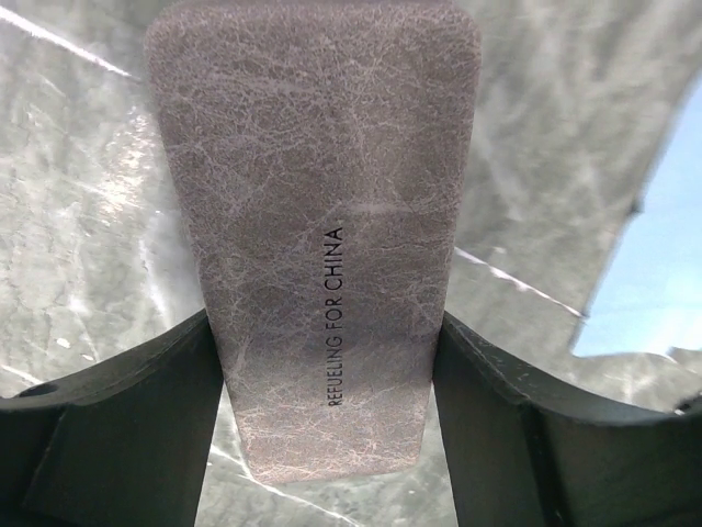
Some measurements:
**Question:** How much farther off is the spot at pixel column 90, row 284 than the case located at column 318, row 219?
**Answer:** 4.6 centimeters

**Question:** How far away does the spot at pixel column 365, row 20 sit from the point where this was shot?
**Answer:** 7.7 centimeters

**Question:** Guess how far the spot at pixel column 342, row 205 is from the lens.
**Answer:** 9.7 centimeters

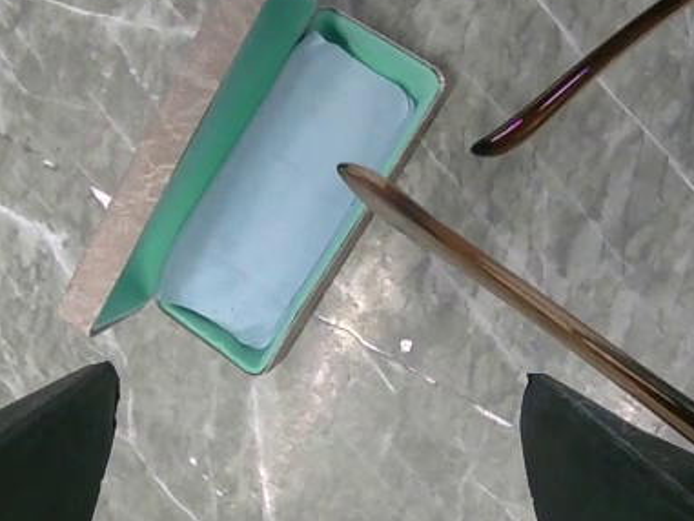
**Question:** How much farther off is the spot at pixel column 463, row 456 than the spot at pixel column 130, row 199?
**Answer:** 6.7 centimeters

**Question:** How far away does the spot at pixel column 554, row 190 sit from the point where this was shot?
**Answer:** 31.2 centimeters

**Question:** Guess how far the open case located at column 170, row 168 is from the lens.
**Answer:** 26.0 centimeters

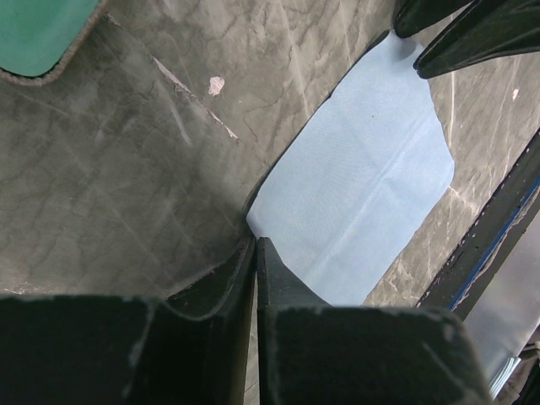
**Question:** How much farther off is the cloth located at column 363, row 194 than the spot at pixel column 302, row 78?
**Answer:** 5.0 centimeters

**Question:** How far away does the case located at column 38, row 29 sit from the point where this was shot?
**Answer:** 7.4 centimeters

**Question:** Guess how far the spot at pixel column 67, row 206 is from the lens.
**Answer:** 10.5 centimeters

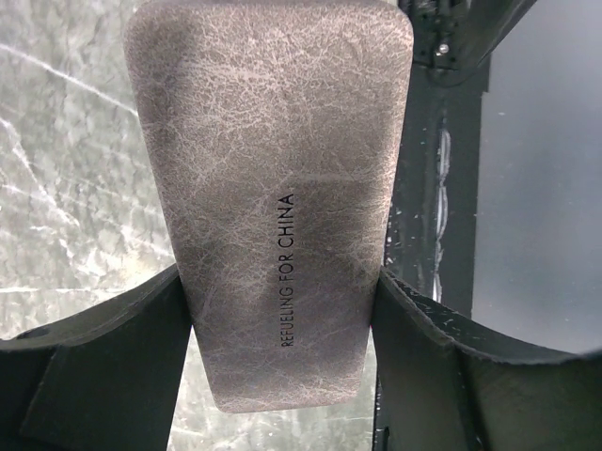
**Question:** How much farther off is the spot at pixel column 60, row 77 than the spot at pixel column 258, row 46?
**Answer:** 23.4 centimeters

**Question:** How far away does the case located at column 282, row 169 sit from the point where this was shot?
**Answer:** 9.7 centimeters

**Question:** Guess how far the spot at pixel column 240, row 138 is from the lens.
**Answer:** 9.1 centimeters

